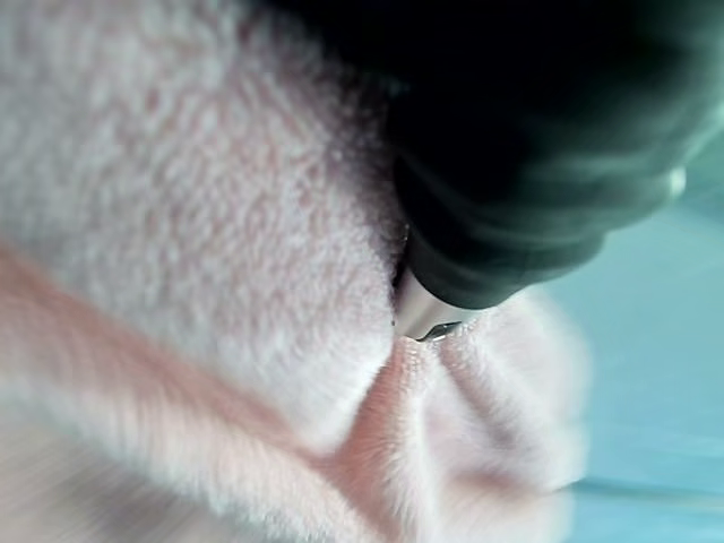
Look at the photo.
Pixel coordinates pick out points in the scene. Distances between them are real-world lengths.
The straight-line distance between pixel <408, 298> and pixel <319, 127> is 39 mm.
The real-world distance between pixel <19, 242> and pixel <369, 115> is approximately 66 mm.
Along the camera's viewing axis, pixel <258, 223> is 70 mm out.
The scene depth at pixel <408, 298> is 79 mm.
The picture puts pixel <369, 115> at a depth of 69 mm.
